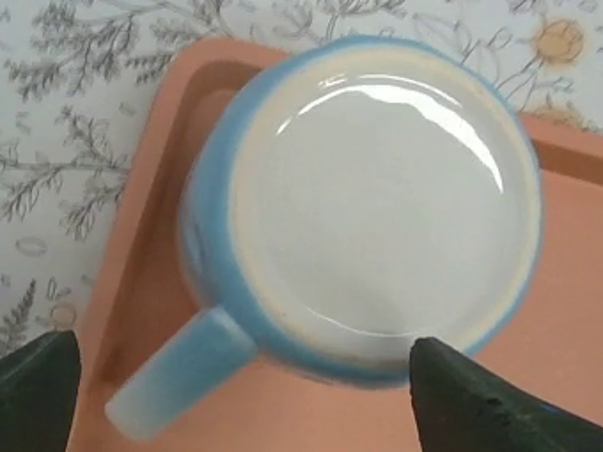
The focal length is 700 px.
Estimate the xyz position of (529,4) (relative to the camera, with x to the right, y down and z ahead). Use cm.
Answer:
(8.9, -8.7, 28.5)

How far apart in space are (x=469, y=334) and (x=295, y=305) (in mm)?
39

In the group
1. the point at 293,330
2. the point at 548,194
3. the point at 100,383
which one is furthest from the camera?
the point at 548,194

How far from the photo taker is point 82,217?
0.24m

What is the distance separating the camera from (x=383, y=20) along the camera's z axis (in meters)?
0.27

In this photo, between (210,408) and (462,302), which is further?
(210,408)

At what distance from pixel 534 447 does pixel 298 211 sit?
0.07 metres

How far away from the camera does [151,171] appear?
0.21 metres

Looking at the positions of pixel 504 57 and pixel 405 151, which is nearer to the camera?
pixel 405 151

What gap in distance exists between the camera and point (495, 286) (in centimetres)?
15.7

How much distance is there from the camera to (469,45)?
0.28 metres

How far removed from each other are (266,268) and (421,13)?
167mm

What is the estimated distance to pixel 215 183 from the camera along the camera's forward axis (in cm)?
14.7

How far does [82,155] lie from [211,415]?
10.3 centimetres

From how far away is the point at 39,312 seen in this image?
0.785 feet

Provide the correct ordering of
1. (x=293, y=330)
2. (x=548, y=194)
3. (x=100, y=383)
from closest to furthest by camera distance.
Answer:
(x=293, y=330) < (x=100, y=383) < (x=548, y=194)

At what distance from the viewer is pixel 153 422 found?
165mm

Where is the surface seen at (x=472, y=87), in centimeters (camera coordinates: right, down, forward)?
(3.8, -3.1, 16.0)

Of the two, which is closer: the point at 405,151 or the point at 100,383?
the point at 405,151

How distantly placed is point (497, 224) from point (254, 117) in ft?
0.19

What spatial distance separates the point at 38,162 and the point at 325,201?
13.8cm

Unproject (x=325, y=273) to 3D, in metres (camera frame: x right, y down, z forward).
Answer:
(0.005, 0.010, 0.149)

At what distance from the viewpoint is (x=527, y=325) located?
0.26 m
